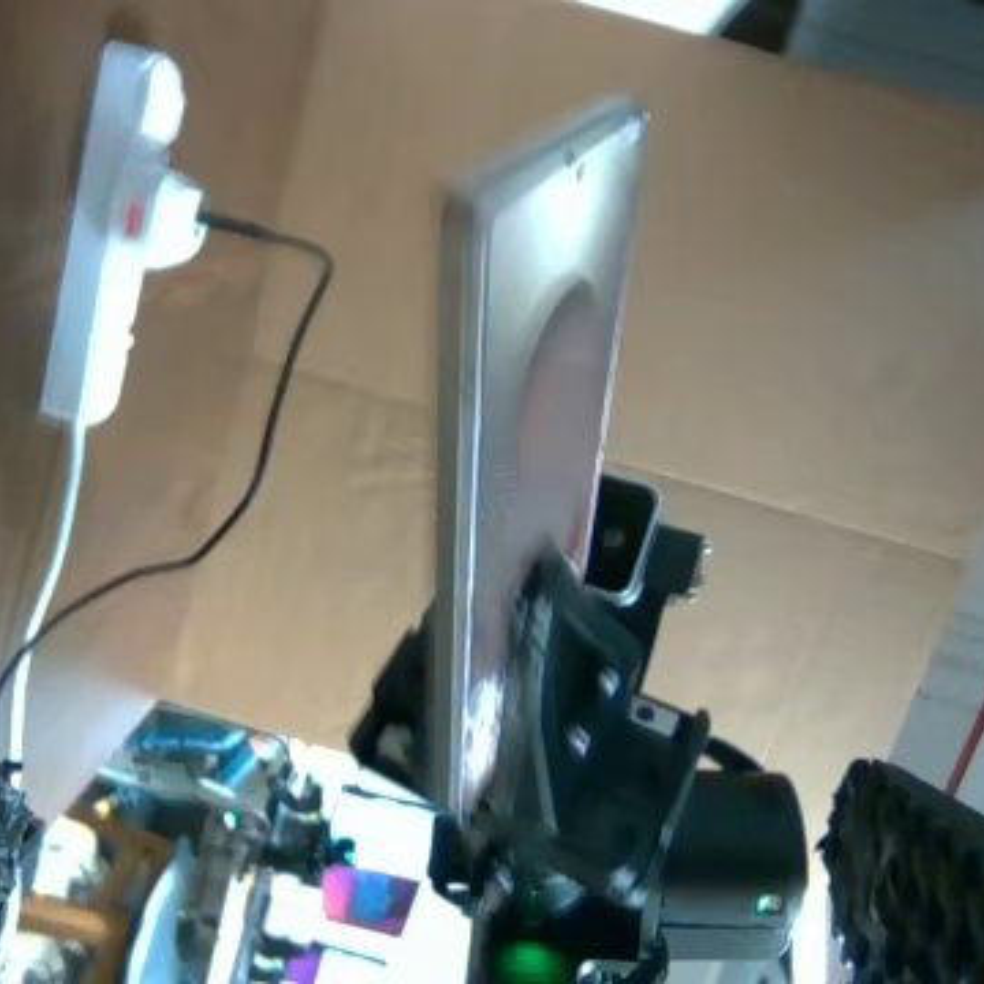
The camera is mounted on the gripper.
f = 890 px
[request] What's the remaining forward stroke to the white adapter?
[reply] 410 mm
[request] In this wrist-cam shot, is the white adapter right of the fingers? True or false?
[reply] false
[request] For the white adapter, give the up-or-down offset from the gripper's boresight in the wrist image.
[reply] up: 2 mm
